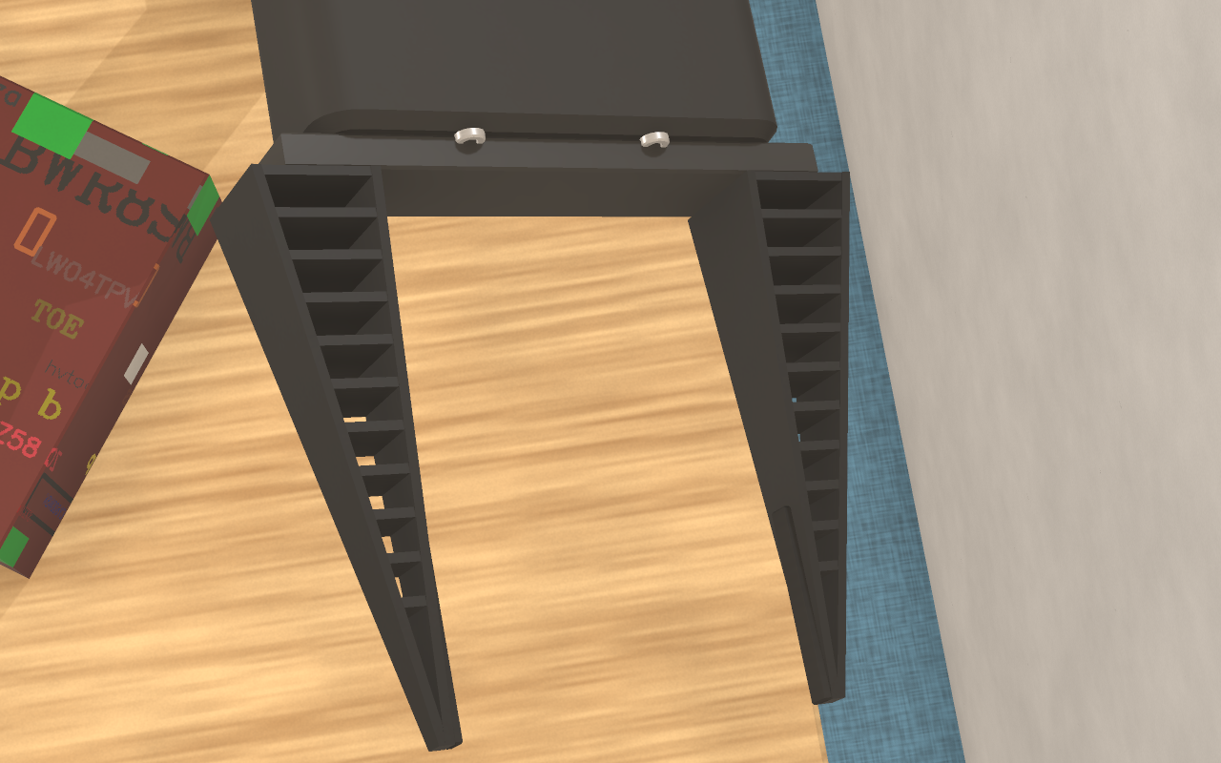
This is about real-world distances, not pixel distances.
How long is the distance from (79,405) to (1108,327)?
0.418m

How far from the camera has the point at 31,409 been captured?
2.164 feet

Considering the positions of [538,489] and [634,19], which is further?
[538,489]

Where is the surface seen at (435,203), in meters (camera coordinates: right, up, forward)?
(-0.029, 0.029, 0.371)

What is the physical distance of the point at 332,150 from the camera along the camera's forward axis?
0.349 meters

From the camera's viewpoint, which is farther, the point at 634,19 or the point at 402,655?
the point at 634,19

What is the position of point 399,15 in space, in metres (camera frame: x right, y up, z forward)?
(-0.034, 0.058, 0.359)

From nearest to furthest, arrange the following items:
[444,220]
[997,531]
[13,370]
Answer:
1. [13,370]
2. [444,220]
3. [997,531]

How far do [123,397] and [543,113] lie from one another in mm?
364

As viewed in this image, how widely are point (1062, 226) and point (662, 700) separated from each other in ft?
1.118

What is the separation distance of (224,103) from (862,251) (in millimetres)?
720

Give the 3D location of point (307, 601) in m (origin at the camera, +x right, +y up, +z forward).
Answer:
(-0.093, -0.067, 0.691)

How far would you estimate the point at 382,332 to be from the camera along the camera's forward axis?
1.143ft

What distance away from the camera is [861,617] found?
1.337 metres

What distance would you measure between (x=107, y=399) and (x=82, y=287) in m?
0.036

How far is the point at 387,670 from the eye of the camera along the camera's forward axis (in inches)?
27.00

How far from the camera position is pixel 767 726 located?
68.4 centimetres

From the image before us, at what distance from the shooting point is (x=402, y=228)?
0.721 m

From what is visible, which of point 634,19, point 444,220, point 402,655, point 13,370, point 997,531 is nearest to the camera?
point 402,655

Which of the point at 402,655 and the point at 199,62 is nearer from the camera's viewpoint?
the point at 402,655

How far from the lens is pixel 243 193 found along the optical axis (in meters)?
0.346

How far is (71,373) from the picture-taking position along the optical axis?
0.663 metres

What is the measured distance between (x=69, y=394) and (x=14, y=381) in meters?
0.017
